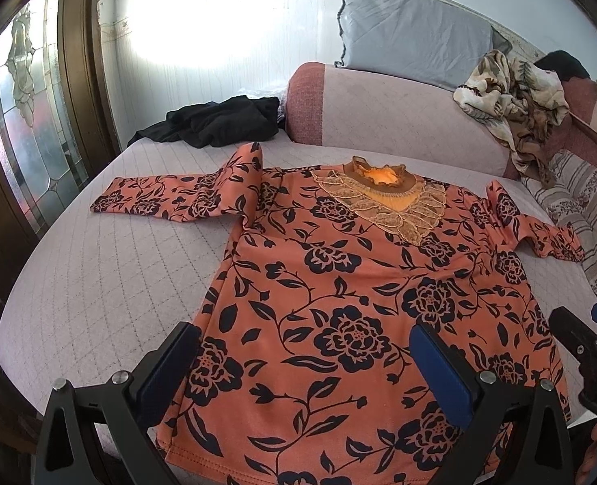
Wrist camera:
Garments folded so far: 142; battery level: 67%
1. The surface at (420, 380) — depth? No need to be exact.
18 cm
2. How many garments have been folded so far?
So far, 142 garments have been folded.
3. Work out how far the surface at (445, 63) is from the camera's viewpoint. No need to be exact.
53 cm
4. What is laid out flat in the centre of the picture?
A floral long-sleeved top
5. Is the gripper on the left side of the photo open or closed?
The gripper on the left is open.
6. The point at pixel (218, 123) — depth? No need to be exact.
52 cm
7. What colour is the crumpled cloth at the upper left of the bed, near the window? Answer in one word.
Black
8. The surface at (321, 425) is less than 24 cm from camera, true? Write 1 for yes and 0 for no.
1
